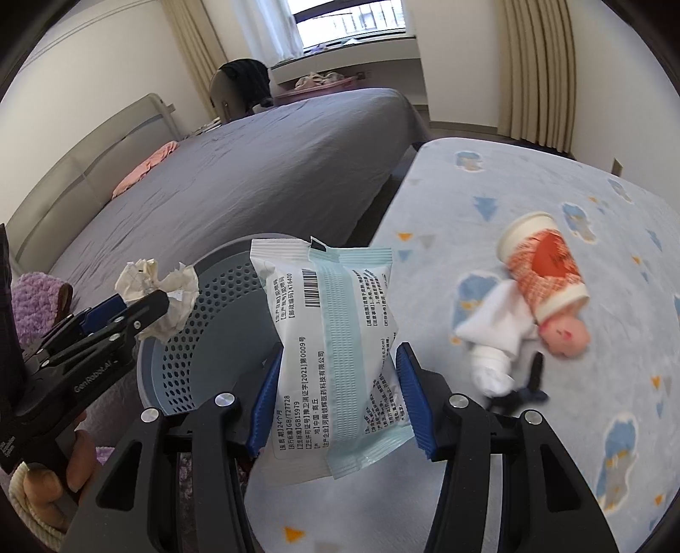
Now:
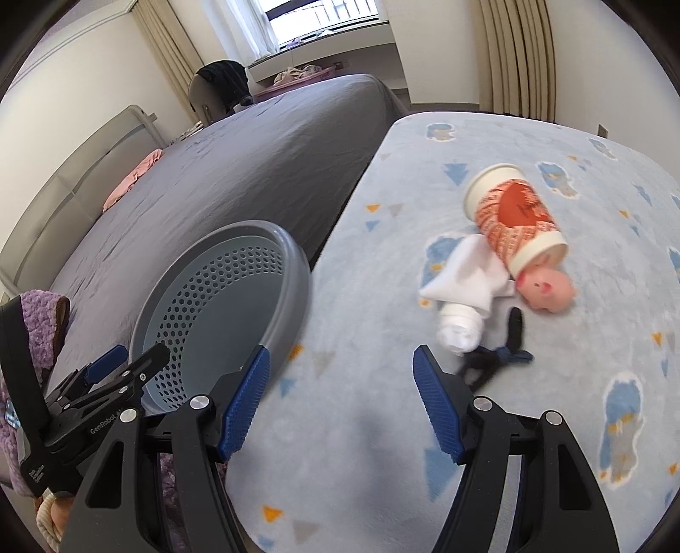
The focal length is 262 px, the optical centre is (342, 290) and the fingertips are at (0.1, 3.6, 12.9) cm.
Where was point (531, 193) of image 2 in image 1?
[562, 244]
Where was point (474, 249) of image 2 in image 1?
[507, 294]
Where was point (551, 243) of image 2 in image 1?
[576, 295]
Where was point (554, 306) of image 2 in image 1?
[571, 351]
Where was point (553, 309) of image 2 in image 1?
[569, 354]
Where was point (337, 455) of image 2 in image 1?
[364, 482]
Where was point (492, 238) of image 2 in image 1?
[522, 284]
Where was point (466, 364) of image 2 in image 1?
[492, 402]
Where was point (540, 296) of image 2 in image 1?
[560, 342]
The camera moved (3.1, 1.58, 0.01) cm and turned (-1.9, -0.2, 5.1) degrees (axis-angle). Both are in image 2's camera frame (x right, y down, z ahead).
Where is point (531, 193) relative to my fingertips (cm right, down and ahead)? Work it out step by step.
In image 1: (562, 244)
Lens distortion: too large to triangulate
Depth by eye: about 15.3 cm
Right of the camera: about 14.7 cm
Down from the camera: about -7.5 cm
From the fingertips = (right, down, depth) - fingertips = (14.7, -7.5, 15.3) - (0.1, 3.6, 12.9) = (14.6, -11.1, 2.4) cm
Between the fingers? no
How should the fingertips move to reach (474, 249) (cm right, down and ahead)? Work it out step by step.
In image 1: (507, 294)
Lens distortion: too large to triangulate
Depth by eye: about 16.9 cm
Right of the camera: about 9.5 cm
Down from the camera: about -3.0 cm
From the fingertips = (right, down, depth) - fingertips = (9.5, -3.0, 16.9) - (0.1, 3.6, 12.9) = (9.4, -6.6, 4.0) cm
Between the fingers? no
